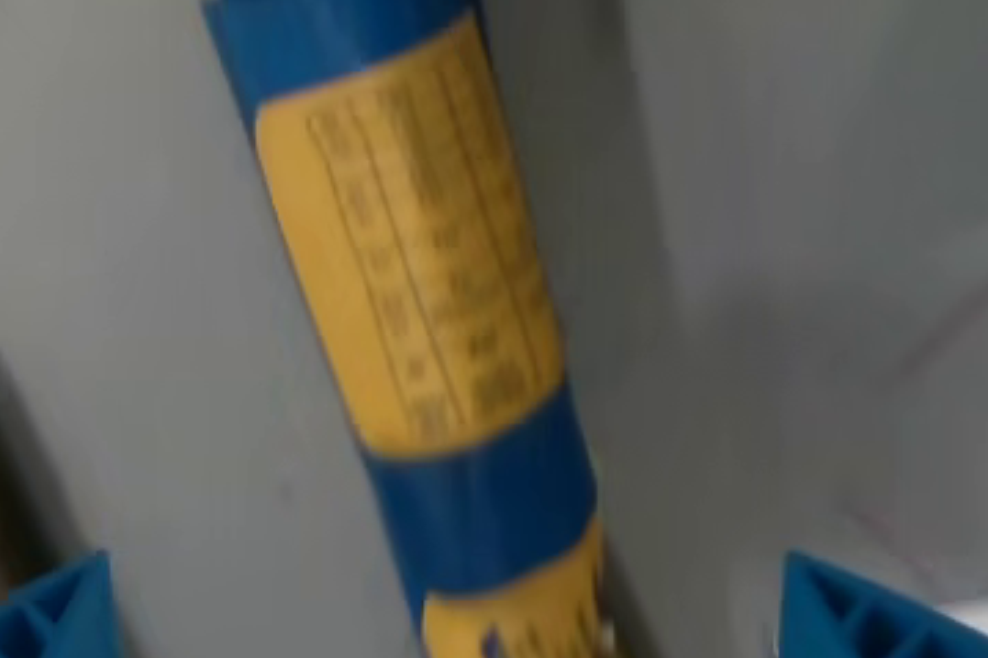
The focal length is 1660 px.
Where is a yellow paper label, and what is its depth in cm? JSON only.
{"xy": [389, 163], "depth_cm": 20.9}
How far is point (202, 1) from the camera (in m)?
0.22
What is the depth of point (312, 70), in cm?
20.7
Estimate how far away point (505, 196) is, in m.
0.22
